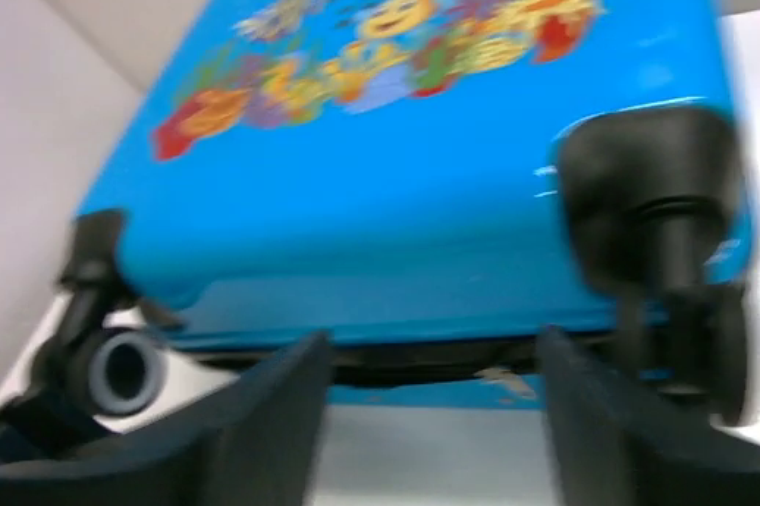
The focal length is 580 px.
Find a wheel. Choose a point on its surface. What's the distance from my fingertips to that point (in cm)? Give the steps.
Where the fingertips would meet: at (434, 340), depth: about 14.9 cm
Wheel: at (118, 367), depth: about 32.9 cm
Forward = object depth - fingertip depth = 32.9 - 14.9 = 18.0 cm
Right of the fingertips: about -18.7 cm
Down from the fingertips: about 3.9 cm
Distance = sqrt(forward^2 + right^2 + down^2) = sqrt(18.0^2 + (-18.7)^2 + 3.9^2) = 26.2 cm
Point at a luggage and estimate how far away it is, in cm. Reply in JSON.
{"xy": [339, 165], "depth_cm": 27.5}
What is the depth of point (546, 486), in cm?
38.2
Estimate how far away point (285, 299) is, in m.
0.297
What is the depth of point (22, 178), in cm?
72.1
